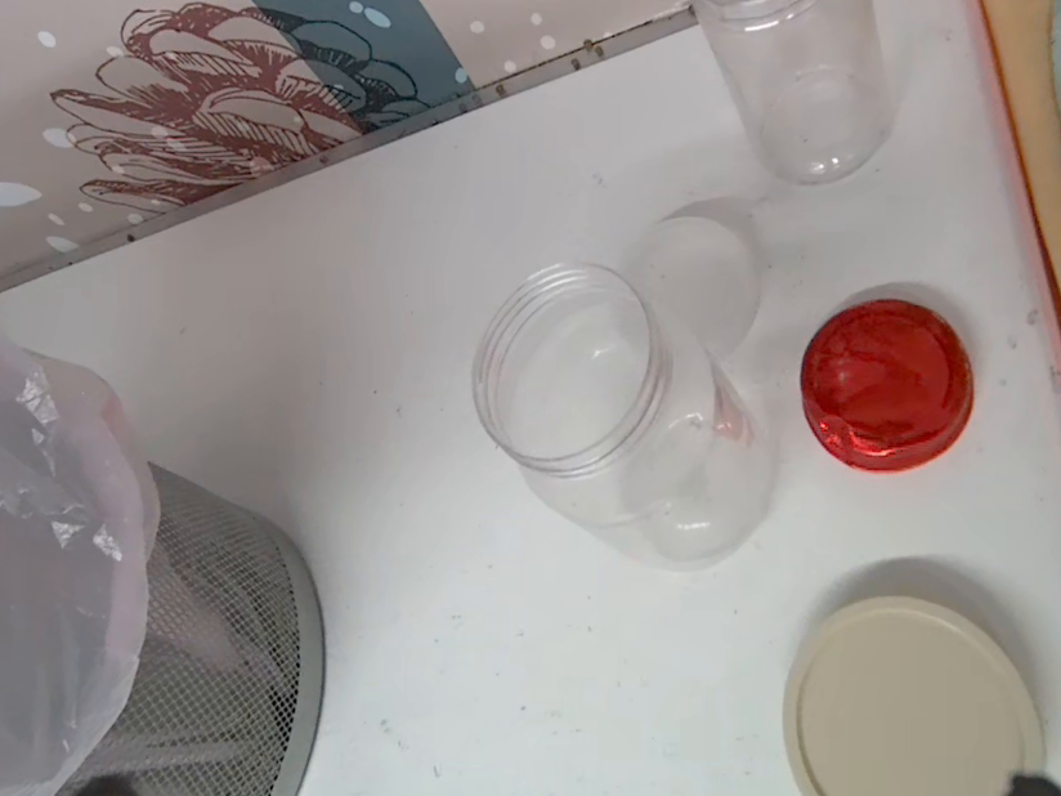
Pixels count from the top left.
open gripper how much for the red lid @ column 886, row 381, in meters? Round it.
0.06 meters
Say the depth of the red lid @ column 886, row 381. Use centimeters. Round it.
33 centimeters
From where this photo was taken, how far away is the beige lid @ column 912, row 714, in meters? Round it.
0.29 meters
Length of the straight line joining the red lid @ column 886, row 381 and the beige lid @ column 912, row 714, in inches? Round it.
4 inches
